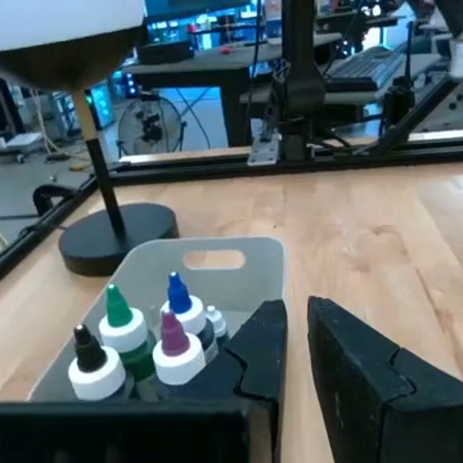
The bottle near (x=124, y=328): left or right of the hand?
Left
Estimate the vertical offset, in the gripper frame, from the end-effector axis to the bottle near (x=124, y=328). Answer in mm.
Down: 83 millimeters
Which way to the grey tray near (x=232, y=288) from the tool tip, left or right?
Left
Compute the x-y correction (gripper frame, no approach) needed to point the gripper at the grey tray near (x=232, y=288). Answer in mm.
Left: 32 millimeters / down: 126 millimeters
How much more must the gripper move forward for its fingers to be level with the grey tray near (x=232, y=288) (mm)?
258 millimeters
